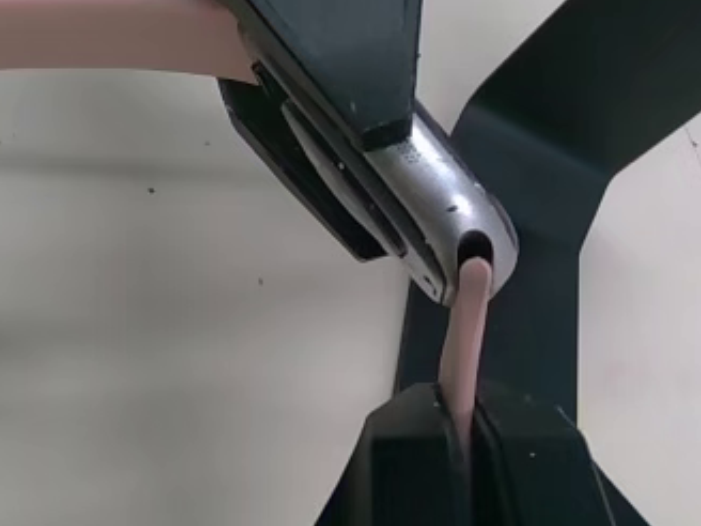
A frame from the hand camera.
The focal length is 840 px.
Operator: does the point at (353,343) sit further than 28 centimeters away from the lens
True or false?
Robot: false
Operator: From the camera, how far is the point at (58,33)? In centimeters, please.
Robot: approx. 9.5 centimeters
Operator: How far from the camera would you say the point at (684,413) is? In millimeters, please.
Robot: approx. 265 millimeters
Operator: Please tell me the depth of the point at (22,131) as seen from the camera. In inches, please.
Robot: approx. 7.9 inches
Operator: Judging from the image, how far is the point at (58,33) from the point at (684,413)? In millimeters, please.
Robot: approx. 233 millimeters
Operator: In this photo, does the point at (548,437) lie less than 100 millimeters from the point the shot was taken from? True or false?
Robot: true
